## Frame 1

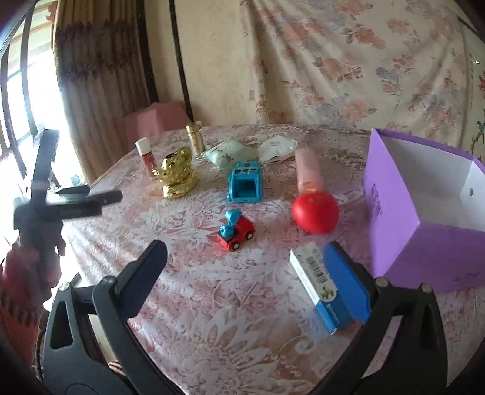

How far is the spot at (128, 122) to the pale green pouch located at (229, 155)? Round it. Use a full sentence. The spot at (128, 122) and the pale green pouch located at (229, 155) are 103 centimeters apart.
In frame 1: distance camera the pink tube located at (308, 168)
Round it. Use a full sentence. The depth at the pink tube located at (308, 168) is 36 centimeters.
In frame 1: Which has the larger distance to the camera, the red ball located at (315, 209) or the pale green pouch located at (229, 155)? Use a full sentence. Comparing how far the red ball located at (315, 209) and the pale green pouch located at (229, 155) are from the camera, the farther is the pale green pouch.
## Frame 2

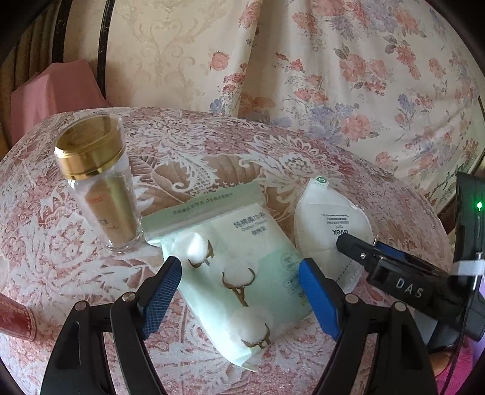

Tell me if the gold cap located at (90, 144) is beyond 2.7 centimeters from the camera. yes
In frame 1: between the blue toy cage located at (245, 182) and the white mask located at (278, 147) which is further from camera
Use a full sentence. Seen from the camera, of the blue toy cage located at (245, 182) and the white mask located at (278, 147) the further one is the white mask.
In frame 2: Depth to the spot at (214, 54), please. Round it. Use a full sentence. In camera coordinates, the spot at (214, 54) has a depth of 39 centimeters.
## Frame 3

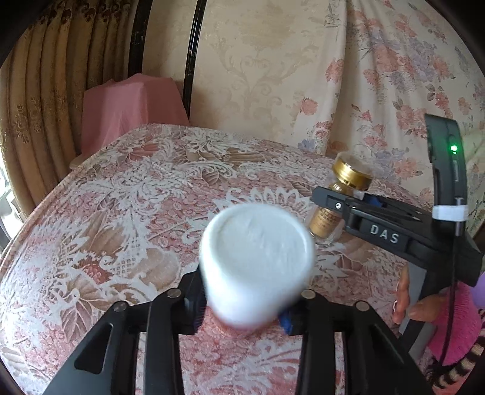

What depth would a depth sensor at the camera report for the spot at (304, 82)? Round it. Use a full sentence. Measured from the camera, the spot at (304, 82) is 55 centimeters away.
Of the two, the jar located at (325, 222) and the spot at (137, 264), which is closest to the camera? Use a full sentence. Comparing the jar located at (325, 222) and the spot at (137, 264), the smaller distance from the camera belongs to the spot at (137, 264).
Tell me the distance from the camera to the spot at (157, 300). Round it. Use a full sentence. The z-distance from the camera to the spot at (157, 300) is 7 centimeters.
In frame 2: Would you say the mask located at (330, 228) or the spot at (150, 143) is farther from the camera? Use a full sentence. Ranking the mask located at (330, 228) and the spot at (150, 143) by depth, the farther comes out as the spot at (150, 143).
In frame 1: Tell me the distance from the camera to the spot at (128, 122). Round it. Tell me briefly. The spot at (128, 122) sits 104 centimeters from the camera.
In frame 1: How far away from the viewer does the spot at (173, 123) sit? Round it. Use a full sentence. The distance between the lens and the spot at (173, 123) is 103 centimeters.
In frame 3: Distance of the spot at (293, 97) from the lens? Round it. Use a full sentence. Looking through the camera, the spot at (293, 97) is about 60 centimeters away.
